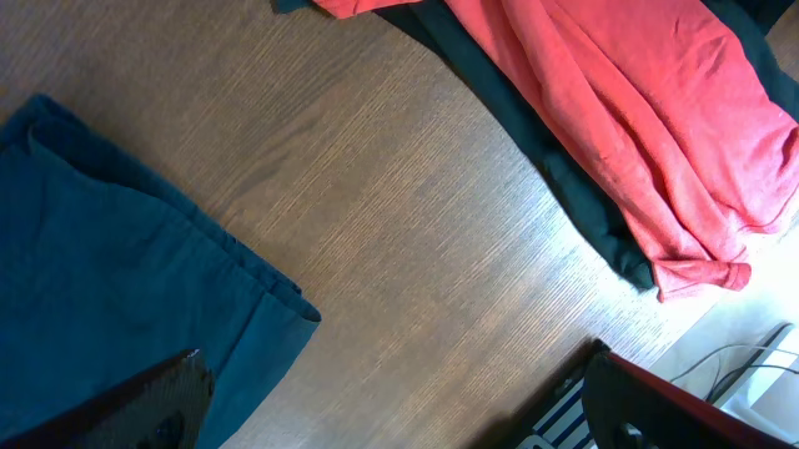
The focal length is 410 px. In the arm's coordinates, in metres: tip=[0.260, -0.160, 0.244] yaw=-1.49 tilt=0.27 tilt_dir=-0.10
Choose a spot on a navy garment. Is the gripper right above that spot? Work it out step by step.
Navy garment: pixel (134, 286)
Going straight down, the gripper lands at: (382, 216)
Offset right in the picture ~ -0.212 m
Offset up in the picture ~ -0.060 m
Picture right, in the arm's axes = (cos(yaw), sin(yaw)) = (cos(-1.49), sin(-1.49)) = (0.081, -0.997)
Picture up, in the arm's axes = (-sin(yaw), cos(yaw)) = (0.997, 0.081)
Move = offset right * picture right + offset up * picture up = -0.212 * (0.081, -0.997) + (-0.060) * (0.997, 0.081) = (-0.077, 0.207) m
New position = tip + move = (0.260, -0.160) + (-0.077, 0.207) = (0.183, 0.047) m
Length of the move = sqrt((-0.077)**2 + 0.207**2) = 0.221 m
Lined up (within 0.02 m)? 0.221 >= 0.02, so no
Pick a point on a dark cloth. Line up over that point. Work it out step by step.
Dark cloth: pixel (592, 205)
Going straight down, the gripper lands at: (382, 216)
Offset right in the picture ~ 0.179 m
Offset up in the picture ~ 0.012 m
Picture right, in the arm's axes = (cos(yaw), sin(yaw)) = (cos(-1.49), sin(-1.49)) = (0.081, -0.997)
Picture up, in the arm's axes = (-sin(yaw), cos(yaw)) = (0.997, 0.081)
Move = offset right * picture right + offset up * picture up = 0.179 * (0.081, -0.997) + 0.012 * (0.997, 0.081) = (0.026, -0.177) m
New position = tip + move = (0.260, -0.160) + (0.026, -0.177) = (0.286, -0.337) m
Length of the move = sqrt(0.026**2 + (-0.177)**2) = 0.179 m
Already lined up (within 0.02 m)? 0.179 >= 0.02, so no
